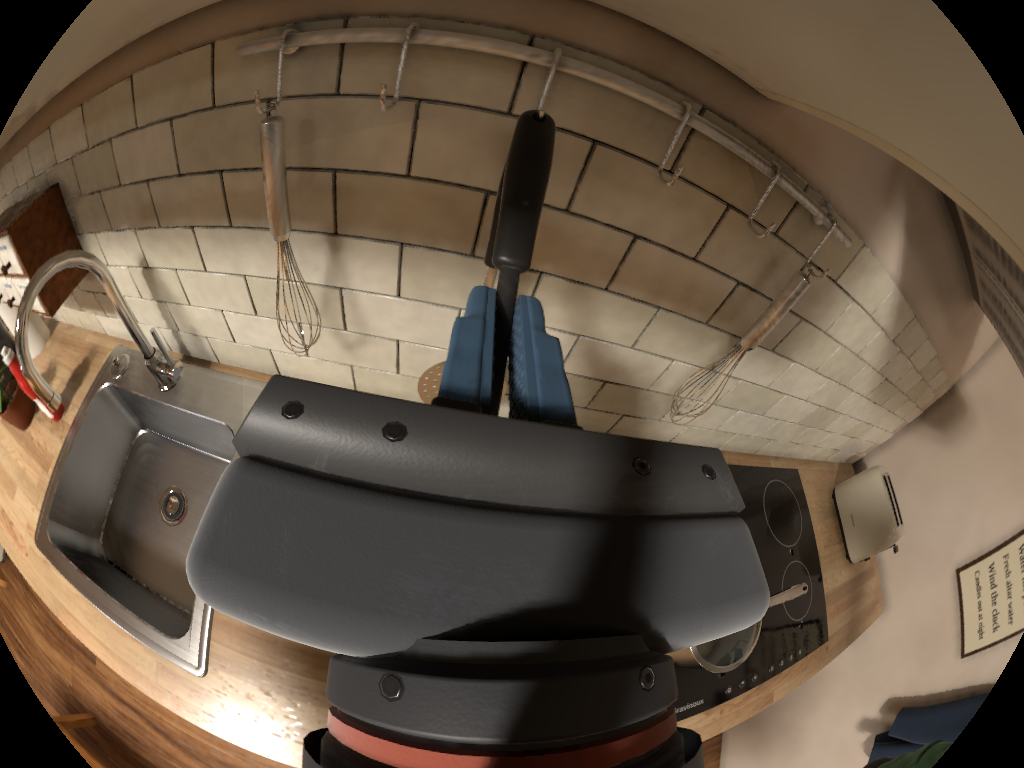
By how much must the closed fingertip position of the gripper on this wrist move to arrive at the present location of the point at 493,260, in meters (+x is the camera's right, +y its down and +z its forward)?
(-0.004, -0.023, -0.002)

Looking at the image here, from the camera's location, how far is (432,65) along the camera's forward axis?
0.18 m

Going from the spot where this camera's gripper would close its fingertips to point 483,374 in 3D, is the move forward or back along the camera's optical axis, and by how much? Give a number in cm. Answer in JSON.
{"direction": "back", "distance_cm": 5.1}

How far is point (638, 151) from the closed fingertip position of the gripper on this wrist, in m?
0.22

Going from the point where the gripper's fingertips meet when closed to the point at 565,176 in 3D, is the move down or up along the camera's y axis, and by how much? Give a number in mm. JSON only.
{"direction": "up", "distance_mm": 149}

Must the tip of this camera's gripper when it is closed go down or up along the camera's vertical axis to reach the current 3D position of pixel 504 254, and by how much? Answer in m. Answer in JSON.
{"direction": "up", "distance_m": 0.025}

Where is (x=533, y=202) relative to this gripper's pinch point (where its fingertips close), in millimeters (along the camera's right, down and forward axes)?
(15, -56, 2)

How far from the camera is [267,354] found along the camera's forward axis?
462 millimetres

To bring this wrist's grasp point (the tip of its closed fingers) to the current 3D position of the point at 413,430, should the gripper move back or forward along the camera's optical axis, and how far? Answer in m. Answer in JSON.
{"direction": "back", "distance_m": 0.089}

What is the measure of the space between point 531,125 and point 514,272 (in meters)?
0.10

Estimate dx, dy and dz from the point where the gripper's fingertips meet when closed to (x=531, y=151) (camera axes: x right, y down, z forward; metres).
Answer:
(0.015, -0.093, 0.006)

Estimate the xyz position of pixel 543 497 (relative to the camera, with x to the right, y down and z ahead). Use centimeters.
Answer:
(0.5, 2.0, 5.7)

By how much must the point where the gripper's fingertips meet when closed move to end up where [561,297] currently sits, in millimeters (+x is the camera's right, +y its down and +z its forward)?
(60, -64, 223)

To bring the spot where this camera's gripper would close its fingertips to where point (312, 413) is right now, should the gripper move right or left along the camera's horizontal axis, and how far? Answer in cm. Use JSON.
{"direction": "left", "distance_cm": 3.3}

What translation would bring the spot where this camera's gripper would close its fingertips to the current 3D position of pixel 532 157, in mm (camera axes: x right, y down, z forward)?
(15, -88, 6)

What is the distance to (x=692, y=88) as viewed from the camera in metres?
0.18

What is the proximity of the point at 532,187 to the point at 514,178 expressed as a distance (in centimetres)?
1.0

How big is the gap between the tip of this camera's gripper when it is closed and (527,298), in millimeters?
14

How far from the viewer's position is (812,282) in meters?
0.31
